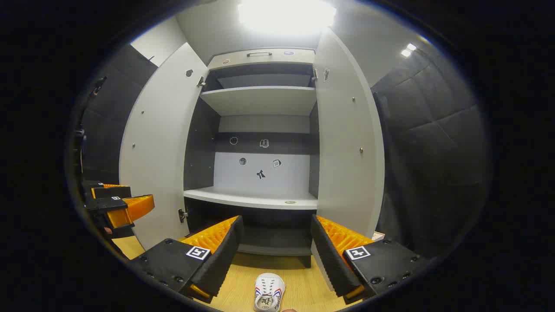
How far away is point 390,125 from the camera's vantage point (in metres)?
0.74

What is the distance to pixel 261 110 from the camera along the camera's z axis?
25.76 inches

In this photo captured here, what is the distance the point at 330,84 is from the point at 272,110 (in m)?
0.40

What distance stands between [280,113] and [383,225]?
1.15 m

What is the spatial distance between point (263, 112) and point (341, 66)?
52.6cm

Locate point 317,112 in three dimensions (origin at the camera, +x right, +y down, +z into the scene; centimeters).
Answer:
(15.2, -20.7, 50.3)

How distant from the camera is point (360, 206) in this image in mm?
163

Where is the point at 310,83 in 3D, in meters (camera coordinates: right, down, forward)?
(0.153, -0.416, 0.564)

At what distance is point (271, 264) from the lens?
40.1cm

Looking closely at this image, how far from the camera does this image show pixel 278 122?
695mm

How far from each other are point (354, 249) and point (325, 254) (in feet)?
0.09

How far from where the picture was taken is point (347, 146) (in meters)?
0.23

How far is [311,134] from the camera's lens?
0.65 m

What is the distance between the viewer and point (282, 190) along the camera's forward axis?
0.67 metres

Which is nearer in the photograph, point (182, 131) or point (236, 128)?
point (182, 131)

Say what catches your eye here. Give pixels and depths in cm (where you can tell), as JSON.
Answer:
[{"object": "white striped shoe", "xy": [269, 293]}, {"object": "light wood floor", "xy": [303, 290]}, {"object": "shoe cabinet", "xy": [256, 199], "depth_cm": 45.1}]

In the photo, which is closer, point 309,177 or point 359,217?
point 359,217

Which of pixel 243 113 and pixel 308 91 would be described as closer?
pixel 308 91
